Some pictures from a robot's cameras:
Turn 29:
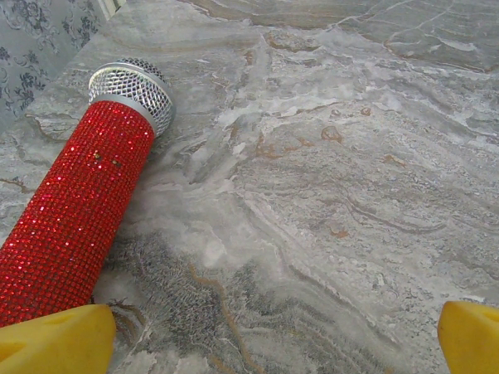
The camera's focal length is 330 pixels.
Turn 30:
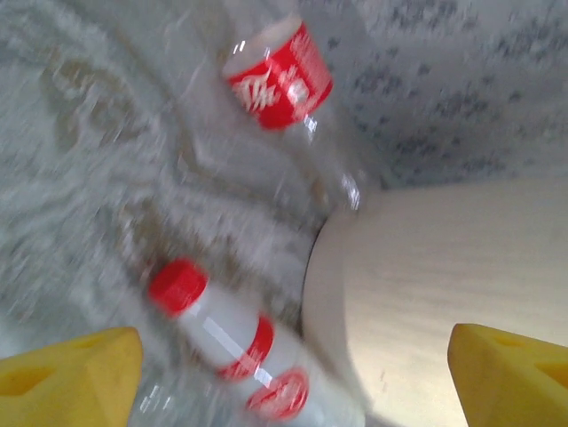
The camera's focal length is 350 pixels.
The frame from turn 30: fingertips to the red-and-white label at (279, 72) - 1 cm left, then 6 cm up, then 16 cm forward
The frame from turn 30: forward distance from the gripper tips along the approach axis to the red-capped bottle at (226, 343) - 8 cm
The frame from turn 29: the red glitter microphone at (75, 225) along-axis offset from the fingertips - 5 cm
